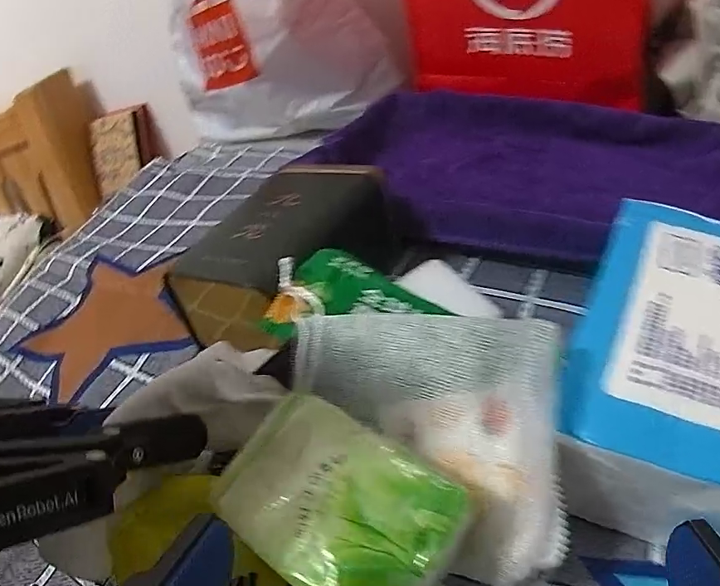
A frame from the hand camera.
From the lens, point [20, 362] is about 33.5 centimetres away.
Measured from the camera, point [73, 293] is 39.2 centimetres away.
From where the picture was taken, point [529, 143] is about 43.0 centimetres away.
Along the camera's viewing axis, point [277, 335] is 21.9 centimetres out.
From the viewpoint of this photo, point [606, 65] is 39.3 centimetres away.
